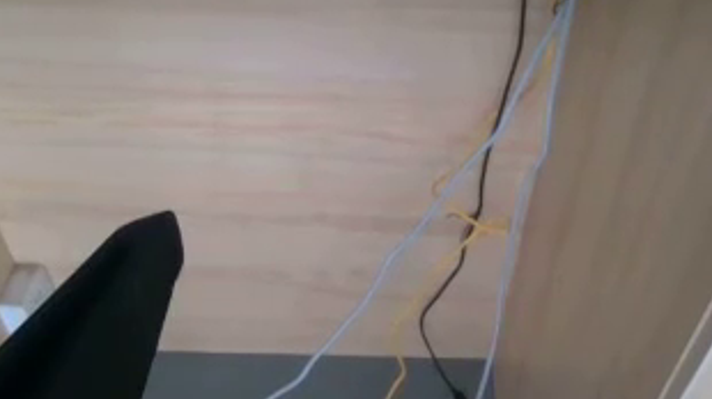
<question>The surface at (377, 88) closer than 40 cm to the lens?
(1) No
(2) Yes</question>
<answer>(1)</answer>
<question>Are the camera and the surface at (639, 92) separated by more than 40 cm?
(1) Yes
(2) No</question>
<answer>(1)</answer>
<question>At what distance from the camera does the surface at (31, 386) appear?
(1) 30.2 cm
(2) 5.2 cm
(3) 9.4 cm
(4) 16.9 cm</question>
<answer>(3)</answer>
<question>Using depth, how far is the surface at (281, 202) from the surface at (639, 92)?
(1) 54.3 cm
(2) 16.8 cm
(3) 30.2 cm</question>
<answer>(1)</answer>
